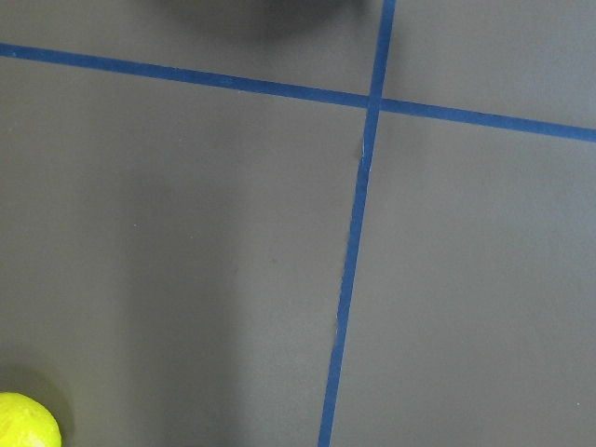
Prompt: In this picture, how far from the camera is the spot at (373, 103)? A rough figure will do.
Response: Around 35 cm.

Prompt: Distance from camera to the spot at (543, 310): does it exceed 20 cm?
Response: Yep.

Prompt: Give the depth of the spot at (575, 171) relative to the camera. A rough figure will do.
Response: Around 36 cm.

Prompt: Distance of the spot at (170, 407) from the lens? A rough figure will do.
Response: Around 36 cm.

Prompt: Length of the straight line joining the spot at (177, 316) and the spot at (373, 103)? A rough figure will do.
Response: Around 24 cm.

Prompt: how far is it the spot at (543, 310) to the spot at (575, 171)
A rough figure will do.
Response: Around 12 cm.

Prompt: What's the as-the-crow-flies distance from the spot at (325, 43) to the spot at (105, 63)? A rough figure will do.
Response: Around 18 cm.

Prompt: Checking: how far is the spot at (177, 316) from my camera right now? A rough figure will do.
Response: Around 36 cm.

